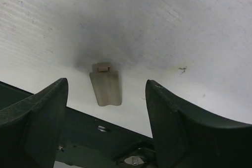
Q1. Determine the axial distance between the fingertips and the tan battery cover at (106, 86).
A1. Roughly 0.4 in

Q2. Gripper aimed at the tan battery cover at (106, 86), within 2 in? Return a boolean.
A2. True

